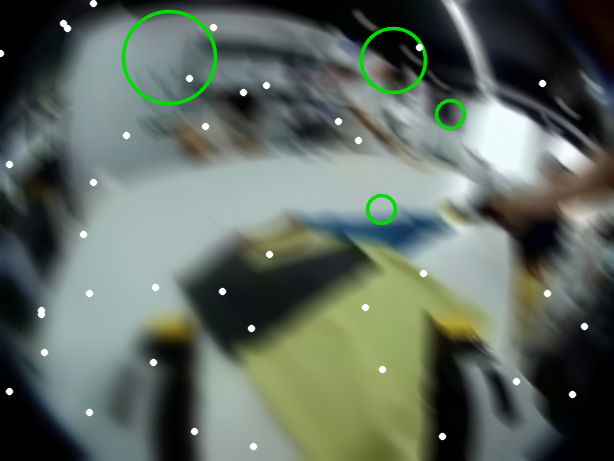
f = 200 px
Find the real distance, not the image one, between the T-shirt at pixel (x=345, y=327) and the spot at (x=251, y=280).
15 cm.
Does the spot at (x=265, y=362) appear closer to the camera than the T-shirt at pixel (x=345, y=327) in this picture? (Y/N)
Y.
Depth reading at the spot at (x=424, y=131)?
394 cm.
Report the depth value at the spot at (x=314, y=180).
69 cm.
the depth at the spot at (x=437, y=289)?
30 cm.
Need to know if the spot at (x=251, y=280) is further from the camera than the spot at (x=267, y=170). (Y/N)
N.
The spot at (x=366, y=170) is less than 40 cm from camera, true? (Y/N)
N.
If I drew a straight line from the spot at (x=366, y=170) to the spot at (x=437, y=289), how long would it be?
70 cm.
